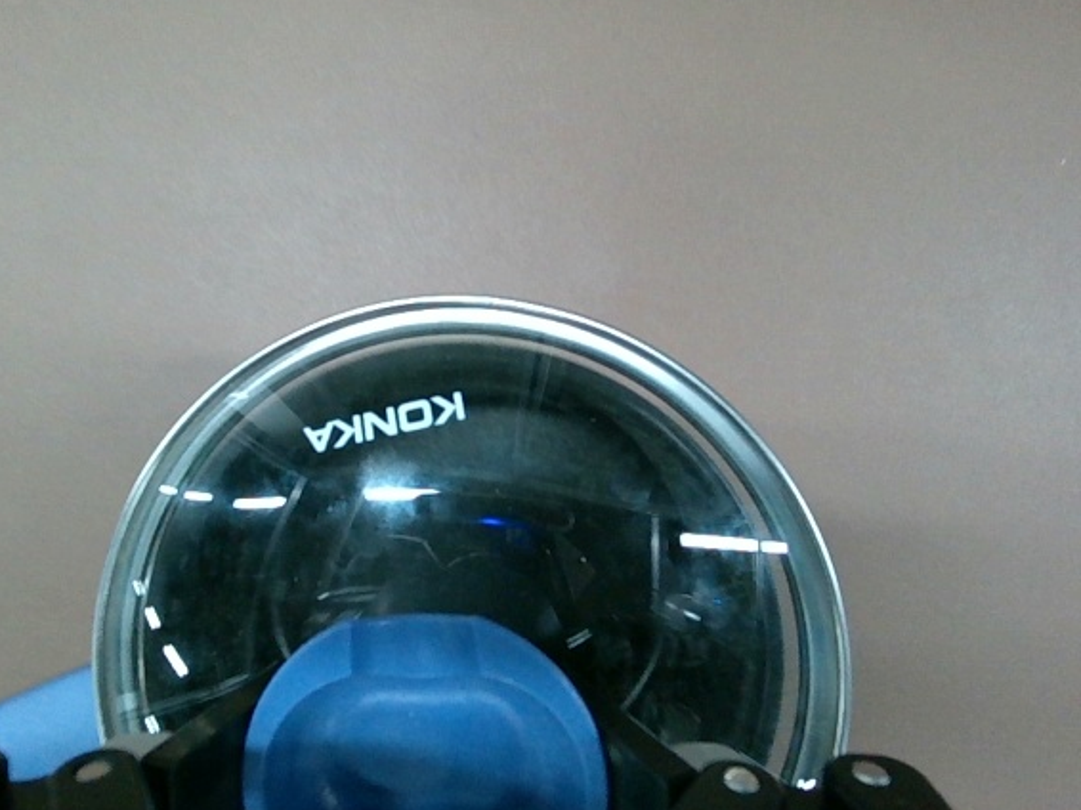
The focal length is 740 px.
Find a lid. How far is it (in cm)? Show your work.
Pixel: (497, 459)
Edge pixels: (126, 505), (824, 550)
Apparent size = √((824 - 126)² + (550 - 505)²) = 699 px
Physical size ≈ 16.3 cm
Depth = focal length × physical size / apparent size = 740 × 16.3 / 699 = 17.3 cm
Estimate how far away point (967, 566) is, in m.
0.267
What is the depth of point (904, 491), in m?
0.267
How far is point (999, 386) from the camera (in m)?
0.265
